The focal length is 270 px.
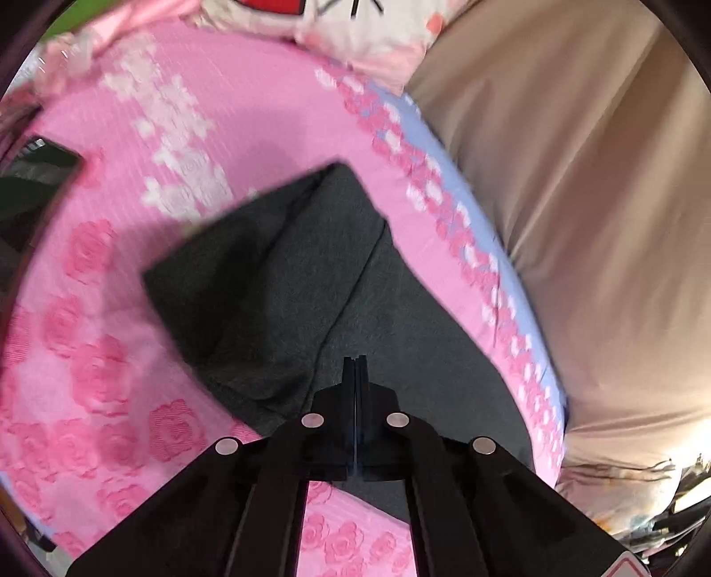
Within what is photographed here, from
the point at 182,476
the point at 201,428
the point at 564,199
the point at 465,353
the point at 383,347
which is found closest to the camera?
the point at 182,476

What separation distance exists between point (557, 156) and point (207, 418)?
1.618ft

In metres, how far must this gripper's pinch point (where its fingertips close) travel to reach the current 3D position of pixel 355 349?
0.057

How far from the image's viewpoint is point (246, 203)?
6.22 inches

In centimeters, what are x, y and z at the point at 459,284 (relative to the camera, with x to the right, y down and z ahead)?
(12.4, -1.6, 31.9)

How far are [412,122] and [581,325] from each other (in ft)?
1.586

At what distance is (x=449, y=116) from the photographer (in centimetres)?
37.7

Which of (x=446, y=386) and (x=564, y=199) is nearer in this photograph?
(x=446, y=386)

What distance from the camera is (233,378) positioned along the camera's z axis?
129 mm

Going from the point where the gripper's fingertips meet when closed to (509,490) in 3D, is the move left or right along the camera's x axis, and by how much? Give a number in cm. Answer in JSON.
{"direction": "right", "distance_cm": 3.9}

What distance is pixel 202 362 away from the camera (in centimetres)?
12.3

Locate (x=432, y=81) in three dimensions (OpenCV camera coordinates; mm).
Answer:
(129, -369, 347)

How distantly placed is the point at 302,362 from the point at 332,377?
0.024 m

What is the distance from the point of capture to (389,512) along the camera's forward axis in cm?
17.1

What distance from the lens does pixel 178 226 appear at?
0.129 meters

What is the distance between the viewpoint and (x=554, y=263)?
1.305ft

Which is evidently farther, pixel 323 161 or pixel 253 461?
pixel 323 161

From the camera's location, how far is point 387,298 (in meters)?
0.220

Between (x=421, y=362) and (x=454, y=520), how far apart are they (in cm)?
18.7

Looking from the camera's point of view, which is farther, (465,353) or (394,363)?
(465,353)

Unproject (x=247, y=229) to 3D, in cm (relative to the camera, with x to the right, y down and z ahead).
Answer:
(-6.6, -4.2, 15.4)

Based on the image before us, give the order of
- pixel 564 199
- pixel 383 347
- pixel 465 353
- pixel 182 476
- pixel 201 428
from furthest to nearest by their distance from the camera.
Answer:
pixel 564 199 → pixel 465 353 → pixel 383 347 → pixel 201 428 → pixel 182 476

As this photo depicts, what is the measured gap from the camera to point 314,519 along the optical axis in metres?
0.135

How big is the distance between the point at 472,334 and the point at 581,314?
0.956ft

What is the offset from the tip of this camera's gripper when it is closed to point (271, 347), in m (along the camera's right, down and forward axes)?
(-0.047, -0.007, 0.016)

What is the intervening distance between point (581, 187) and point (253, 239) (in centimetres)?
43.9

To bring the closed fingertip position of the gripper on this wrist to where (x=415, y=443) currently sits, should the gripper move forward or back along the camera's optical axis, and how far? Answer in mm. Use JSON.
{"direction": "back", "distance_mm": 67}
